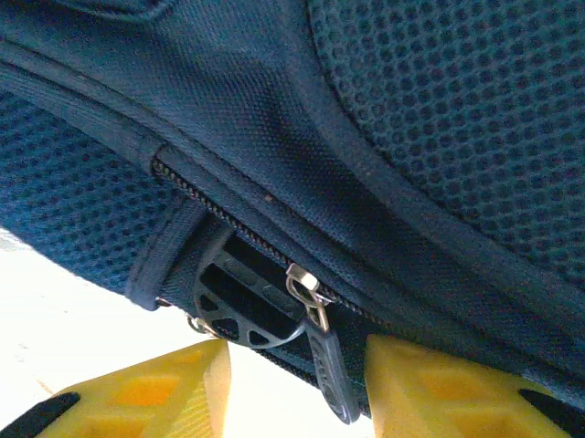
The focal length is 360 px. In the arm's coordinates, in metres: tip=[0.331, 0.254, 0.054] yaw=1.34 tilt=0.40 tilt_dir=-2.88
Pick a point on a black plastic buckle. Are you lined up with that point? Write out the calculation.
Black plastic buckle: at (239, 308)
Going straight down, the gripper lands at: (297, 354)
Gap right in the picture ~ -0.011 m
Gap up in the picture ~ 0.017 m
Picture right, in the arm's axes = (cos(yaw), sin(yaw)) = (cos(1.34), sin(1.34)) = (0.229, 0.973)
Picture up, in the arm's axes = (-sin(yaw), cos(yaw)) = (-0.973, 0.229)
Move = gap right * picture right + gap up * picture up = -0.011 * (0.229, 0.973) + 0.017 * (-0.973, 0.229) = (-0.019, -0.007) m
Goal = tip + move = (0.331, 0.254) + (-0.019, -0.007) = (0.312, 0.247) m
Length of the move = sqrt((-0.019)**2 + (-0.007)**2) = 0.02025 m
Lined up (within 0.02 m)? 0.02025 >= 0.02, so no
